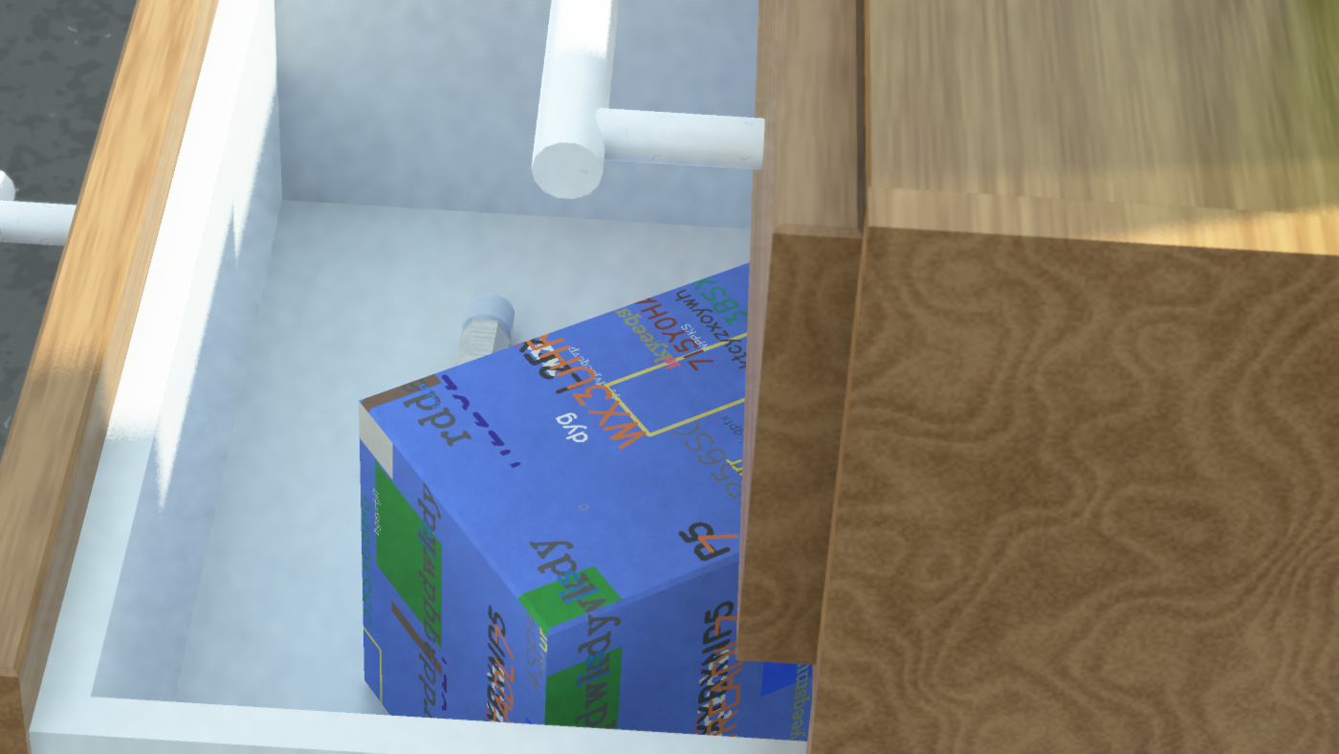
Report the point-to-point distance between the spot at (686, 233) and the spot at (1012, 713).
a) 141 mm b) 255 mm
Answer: b
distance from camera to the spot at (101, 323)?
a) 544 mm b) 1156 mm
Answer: a
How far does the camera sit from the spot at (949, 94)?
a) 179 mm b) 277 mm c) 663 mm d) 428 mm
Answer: d
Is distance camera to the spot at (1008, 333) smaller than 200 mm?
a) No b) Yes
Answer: a
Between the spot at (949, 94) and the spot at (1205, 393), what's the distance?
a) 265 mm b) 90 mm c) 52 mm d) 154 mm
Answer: c
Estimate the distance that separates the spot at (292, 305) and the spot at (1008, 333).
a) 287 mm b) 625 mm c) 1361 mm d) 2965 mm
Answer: a
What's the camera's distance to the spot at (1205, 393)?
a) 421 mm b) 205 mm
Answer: a
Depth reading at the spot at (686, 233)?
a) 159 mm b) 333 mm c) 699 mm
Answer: c
